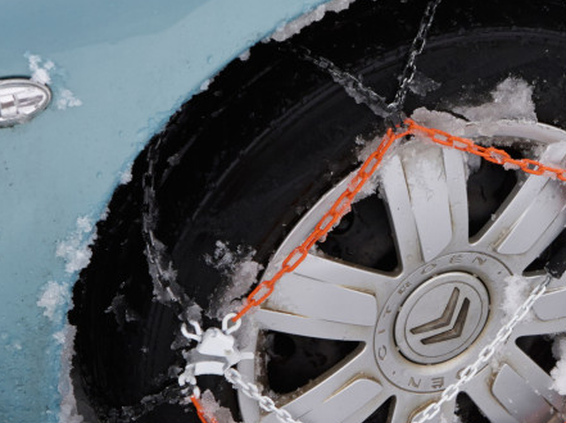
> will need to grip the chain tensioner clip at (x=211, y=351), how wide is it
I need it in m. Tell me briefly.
Approximately 0.06 m.
